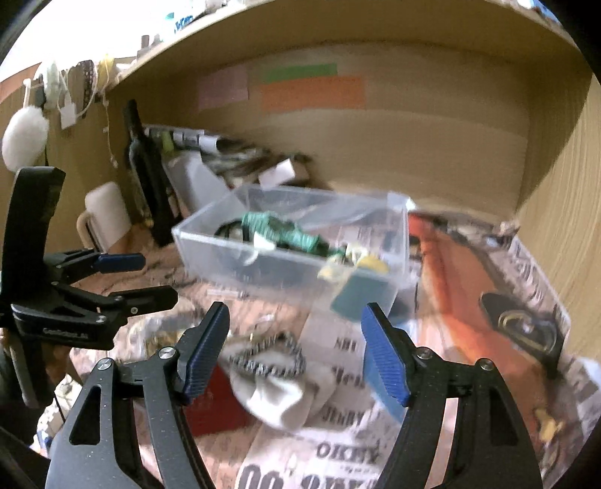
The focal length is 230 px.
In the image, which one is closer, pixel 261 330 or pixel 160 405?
pixel 160 405

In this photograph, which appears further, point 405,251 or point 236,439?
point 405,251

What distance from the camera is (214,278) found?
0.280 metres

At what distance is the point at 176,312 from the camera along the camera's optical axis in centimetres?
24.8

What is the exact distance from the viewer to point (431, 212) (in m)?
0.381

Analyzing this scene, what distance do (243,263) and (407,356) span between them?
0.191 meters

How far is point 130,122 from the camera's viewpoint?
28.5cm

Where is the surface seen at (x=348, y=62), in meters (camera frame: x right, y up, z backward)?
(0.093, 0.322, -0.296)

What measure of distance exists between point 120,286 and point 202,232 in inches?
6.70

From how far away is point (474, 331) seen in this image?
183 millimetres

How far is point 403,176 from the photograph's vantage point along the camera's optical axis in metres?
0.375

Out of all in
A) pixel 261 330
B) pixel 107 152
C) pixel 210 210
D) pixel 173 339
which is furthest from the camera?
pixel 107 152

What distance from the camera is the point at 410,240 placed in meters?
0.341

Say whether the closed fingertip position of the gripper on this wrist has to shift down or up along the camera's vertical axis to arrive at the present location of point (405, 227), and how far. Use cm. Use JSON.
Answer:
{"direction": "up", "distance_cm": 6.1}

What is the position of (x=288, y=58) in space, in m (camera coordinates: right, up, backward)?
(-0.012, 0.359, -0.327)

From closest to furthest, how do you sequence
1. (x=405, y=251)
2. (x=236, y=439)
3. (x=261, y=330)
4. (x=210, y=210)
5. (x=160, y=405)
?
(x=160, y=405) < (x=236, y=439) < (x=405, y=251) < (x=261, y=330) < (x=210, y=210)

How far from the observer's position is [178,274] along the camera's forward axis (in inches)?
12.25

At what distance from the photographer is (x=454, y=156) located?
30.9cm

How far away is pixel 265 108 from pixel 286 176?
16.7cm

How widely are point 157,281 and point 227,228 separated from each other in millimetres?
134

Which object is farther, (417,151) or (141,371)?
(417,151)

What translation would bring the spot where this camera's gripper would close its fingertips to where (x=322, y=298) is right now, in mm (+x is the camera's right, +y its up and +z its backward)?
(25, -10, -90)

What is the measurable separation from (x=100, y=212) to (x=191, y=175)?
19.4cm

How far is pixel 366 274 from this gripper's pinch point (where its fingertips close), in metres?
0.077

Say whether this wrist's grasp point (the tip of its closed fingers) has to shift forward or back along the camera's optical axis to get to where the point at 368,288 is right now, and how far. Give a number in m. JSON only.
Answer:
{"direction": "forward", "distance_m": 0.059}

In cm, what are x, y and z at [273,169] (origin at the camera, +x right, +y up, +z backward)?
(-3.9, 14.5, -40.1)

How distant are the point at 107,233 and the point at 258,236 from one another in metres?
0.316
